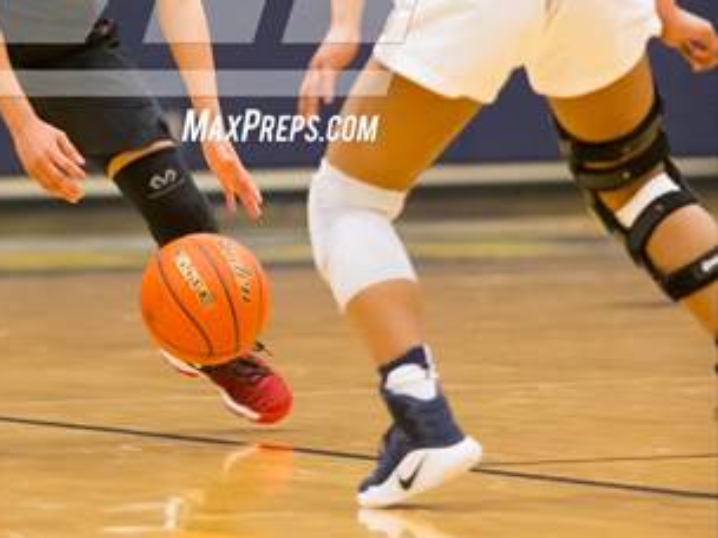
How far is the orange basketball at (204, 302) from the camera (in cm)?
1149.5
